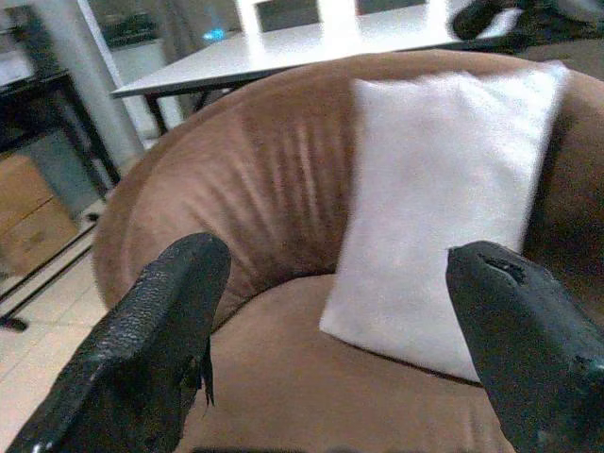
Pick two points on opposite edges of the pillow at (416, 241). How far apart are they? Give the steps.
Physical size ~ 40.2 cm
Edges: (386, 355), (462, 74)
Size in pixels = sqrt((462 - 386)**2 + (355 - 74)**2) = 291 px
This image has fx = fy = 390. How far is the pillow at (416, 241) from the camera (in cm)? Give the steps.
Distance = focal length * physical size / size in pixels = 390 * 40.2 / 291 = 53.9 cm
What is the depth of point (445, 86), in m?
0.514
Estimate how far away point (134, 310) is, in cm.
6.5
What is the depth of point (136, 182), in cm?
64.7
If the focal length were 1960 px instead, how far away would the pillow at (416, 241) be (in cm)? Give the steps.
Distance = focal length * physical size / size in pixels = 1960 * 40.2 / 291 = 270.8 cm
